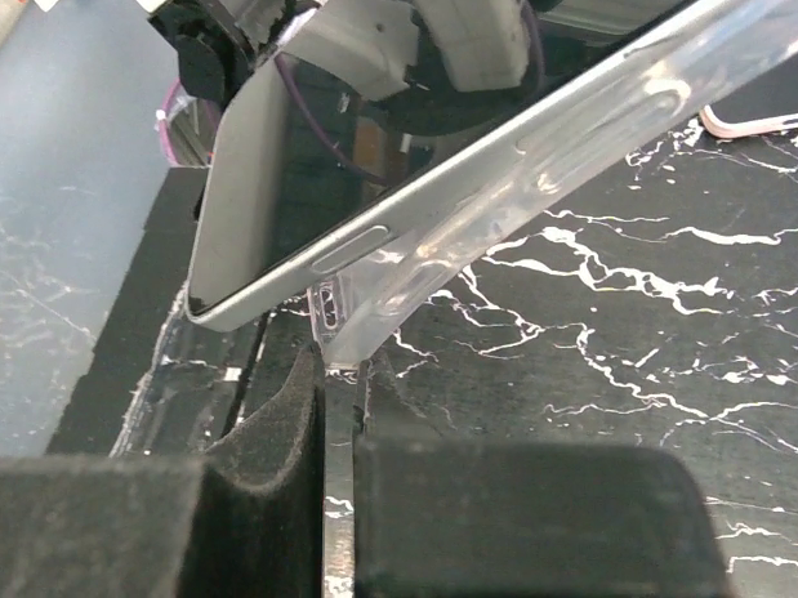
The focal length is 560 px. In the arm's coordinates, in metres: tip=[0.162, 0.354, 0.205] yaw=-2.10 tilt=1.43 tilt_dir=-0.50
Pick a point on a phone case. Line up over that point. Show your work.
Phone case: at (727, 130)
Spot straight below the gripper: (347, 360)
Offset right in the picture: about 0.220 m
Offset up in the picture: about 0.222 m
Picture right, in the arm's axes = (cos(yaw), sin(yaw)) = (cos(-2.10), sin(-2.10)) = (-0.505, -0.863)
Picture up, in the arm's axes = (-sin(yaw), cos(yaw)) = (0.863, -0.505)
Move = offset right * picture right + offset up * picture up = 0.220 * (-0.505, -0.863) + 0.222 * (0.863, -0.505) = (0.080, -0.302) m
New position = tip + move = (0.162, 0.354) + (0.080, -0.302) = (0.242, 0.052) m
Length of the move = sqrt(0.080^2 + (-0.302)^2) = 0.312 m
Lined up before the move (within 0.02 m)? 0.312 >= 0.02, so no
